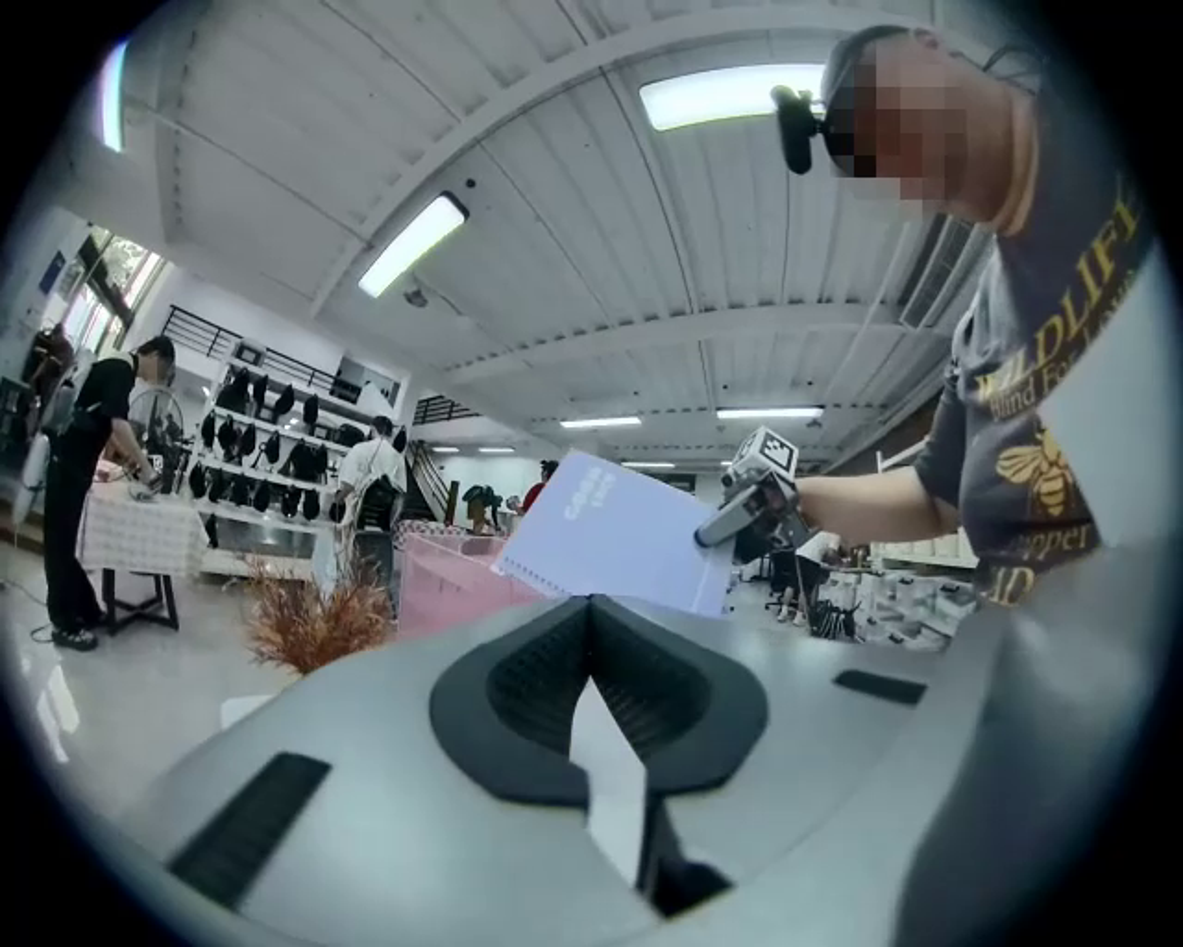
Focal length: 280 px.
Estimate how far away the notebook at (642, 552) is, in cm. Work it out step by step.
Actual size ≈ 24.7 cm
Edges: (531, 510), (726, 585)
Apparent size = √((726 − 531)² + (585 − 510)²) = 209 px
Distance from the camera = focal length × actual size / apparent size = 280 × 24.7 / 209 = 33.1 cm
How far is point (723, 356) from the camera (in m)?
2.576
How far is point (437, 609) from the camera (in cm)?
41.1
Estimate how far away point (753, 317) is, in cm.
185.5
